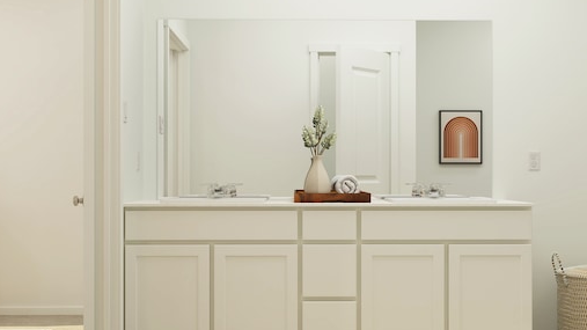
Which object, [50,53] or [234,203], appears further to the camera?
[50,53]

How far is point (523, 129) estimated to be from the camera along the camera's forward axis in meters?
3.64

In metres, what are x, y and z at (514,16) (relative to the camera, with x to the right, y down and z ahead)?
(1.17, -0.78, 3.65)

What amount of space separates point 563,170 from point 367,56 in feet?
3.93

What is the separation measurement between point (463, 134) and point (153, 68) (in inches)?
65.6

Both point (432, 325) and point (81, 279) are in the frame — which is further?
point (81, 279)

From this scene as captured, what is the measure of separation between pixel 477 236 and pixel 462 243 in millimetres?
75

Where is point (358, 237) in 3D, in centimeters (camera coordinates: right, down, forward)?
(30, 33, 316)

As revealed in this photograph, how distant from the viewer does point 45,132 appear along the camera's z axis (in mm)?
4604

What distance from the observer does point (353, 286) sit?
3141 millimetres

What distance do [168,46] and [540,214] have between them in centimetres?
216

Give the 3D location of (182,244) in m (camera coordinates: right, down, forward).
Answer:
(-0.50, 0.36, 3.15)

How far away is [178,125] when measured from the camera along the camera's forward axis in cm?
368

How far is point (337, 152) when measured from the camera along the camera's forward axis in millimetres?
3649

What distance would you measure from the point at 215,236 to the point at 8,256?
2119 millimetres

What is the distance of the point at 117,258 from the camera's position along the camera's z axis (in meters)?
3.05

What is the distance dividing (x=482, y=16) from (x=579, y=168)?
0.95 metres

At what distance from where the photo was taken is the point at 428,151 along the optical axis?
3641 millimetres

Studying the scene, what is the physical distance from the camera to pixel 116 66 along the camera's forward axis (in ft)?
9.86

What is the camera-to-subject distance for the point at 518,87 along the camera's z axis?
3.65 meters

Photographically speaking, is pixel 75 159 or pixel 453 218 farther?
pixel 75 159
